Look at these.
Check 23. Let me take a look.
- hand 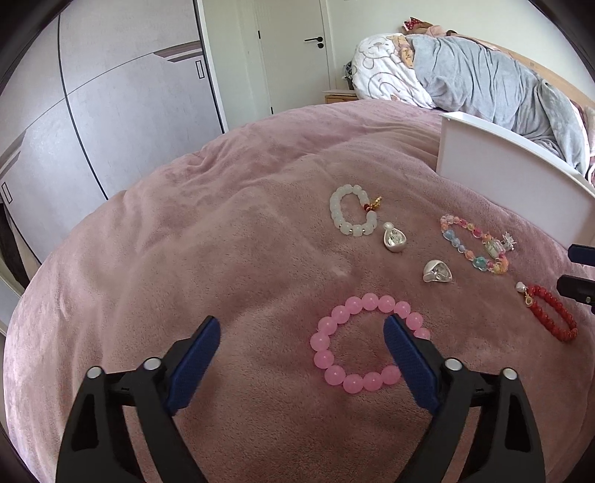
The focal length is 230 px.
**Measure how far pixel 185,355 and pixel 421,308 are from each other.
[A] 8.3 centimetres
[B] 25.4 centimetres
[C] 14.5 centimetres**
C

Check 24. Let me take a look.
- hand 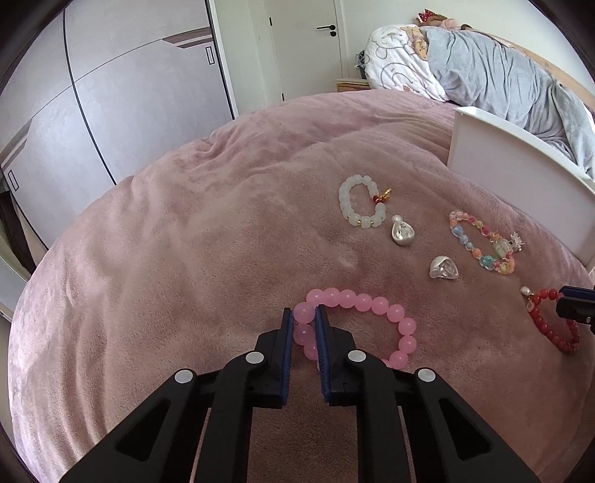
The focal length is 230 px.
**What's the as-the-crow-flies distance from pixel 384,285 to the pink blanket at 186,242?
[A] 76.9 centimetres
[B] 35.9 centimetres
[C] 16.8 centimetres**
C

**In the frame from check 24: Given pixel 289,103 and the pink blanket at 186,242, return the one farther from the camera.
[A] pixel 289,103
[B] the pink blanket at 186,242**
A

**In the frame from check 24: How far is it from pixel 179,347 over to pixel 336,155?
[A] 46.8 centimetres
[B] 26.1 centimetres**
B

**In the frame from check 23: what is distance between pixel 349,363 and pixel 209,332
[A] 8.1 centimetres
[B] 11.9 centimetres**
A

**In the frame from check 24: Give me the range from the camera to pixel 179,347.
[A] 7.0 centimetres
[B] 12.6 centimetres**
B

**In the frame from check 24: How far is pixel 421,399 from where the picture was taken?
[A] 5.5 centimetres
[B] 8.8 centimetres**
A

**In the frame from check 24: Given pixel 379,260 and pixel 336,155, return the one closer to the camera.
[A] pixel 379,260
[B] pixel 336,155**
A

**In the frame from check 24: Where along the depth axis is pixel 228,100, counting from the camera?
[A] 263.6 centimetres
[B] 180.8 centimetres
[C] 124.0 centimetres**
C

